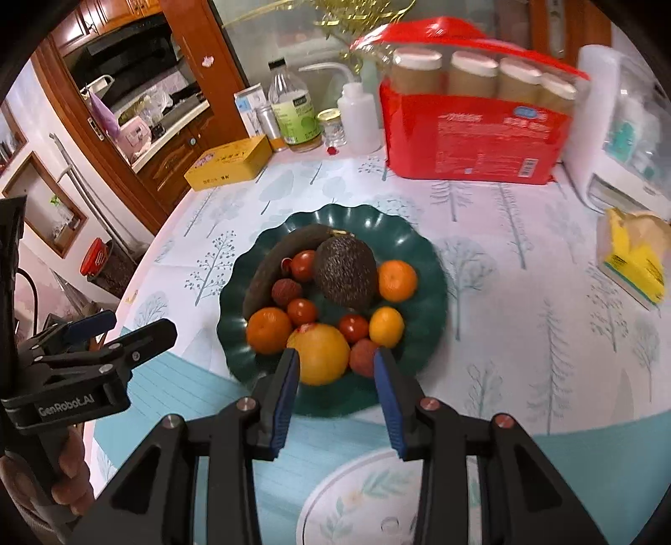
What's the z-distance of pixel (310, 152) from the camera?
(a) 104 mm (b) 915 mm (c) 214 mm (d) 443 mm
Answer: (d) 443 mm
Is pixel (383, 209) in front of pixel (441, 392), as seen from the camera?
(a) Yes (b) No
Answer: (b) No
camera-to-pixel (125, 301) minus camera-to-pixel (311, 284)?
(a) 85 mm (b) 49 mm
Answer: (a) 85 mm
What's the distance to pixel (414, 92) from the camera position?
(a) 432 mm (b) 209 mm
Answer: (b) 209 mm
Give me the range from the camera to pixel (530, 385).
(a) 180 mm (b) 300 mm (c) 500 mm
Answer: (a) 180 mm
